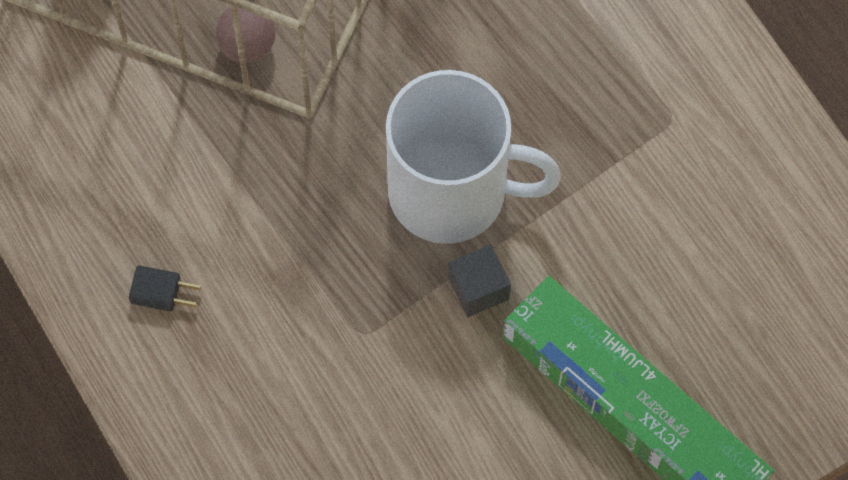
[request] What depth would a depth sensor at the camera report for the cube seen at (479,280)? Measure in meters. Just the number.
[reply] 1.56
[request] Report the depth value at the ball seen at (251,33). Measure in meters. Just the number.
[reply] 1.61
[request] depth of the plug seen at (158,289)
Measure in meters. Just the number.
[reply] 1.57
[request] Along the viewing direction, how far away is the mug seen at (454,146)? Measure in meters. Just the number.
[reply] 1.62
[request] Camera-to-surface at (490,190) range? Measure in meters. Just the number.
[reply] 1.54
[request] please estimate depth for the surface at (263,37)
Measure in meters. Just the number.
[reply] 1.62
